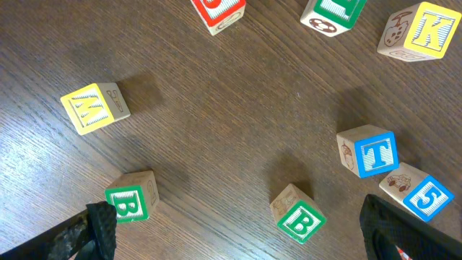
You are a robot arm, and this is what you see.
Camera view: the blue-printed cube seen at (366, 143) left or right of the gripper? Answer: Right
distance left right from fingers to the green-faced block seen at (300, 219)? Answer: Right: 5.6cm
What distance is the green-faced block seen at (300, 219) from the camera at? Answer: 18.7cm
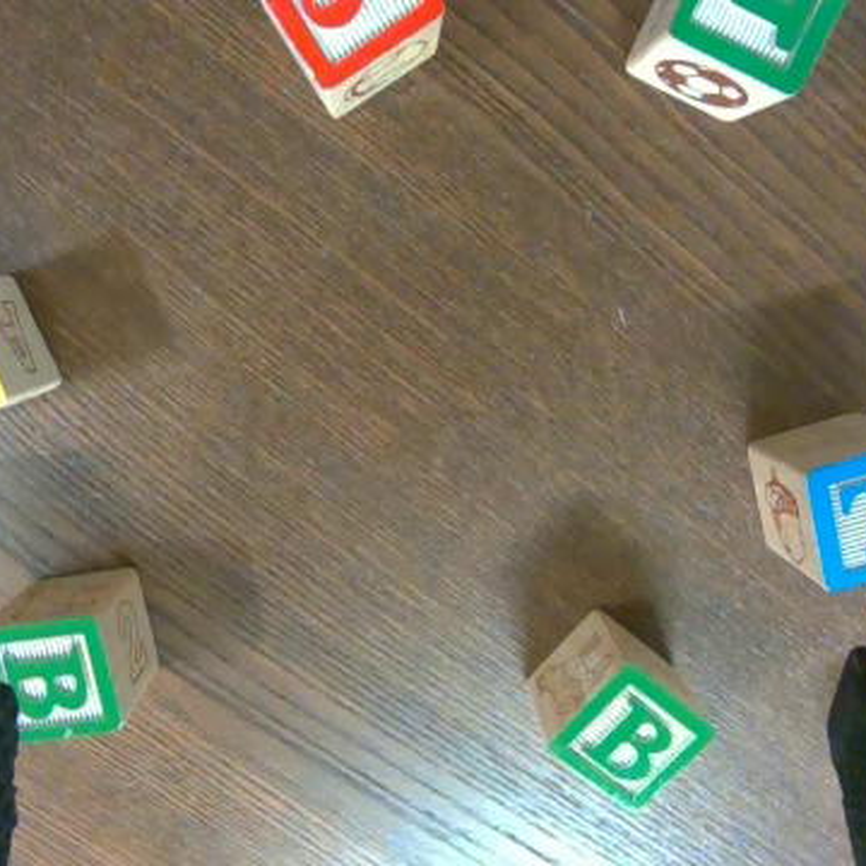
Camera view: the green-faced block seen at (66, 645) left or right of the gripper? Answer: Left
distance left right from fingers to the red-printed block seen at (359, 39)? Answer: Left: 0.8cm
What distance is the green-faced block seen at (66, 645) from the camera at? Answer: 18.2cm
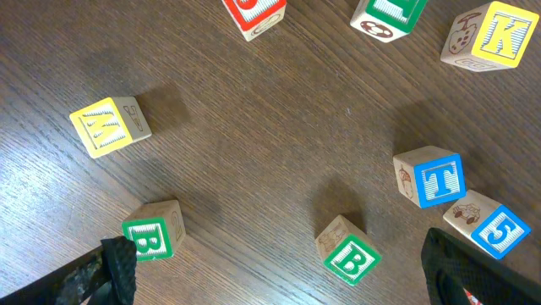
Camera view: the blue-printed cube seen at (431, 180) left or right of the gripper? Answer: Right
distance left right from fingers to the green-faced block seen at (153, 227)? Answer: Left: 7.8cm
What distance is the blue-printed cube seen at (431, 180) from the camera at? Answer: 17.6cm
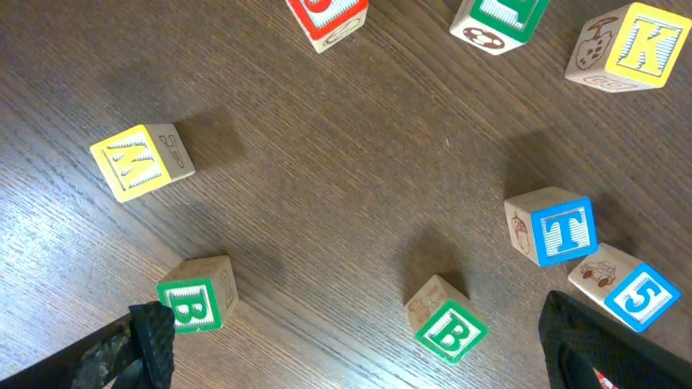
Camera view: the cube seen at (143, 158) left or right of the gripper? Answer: Left
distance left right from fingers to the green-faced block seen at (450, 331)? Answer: Right: 5.6cm
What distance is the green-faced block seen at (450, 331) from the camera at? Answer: 18.6cm
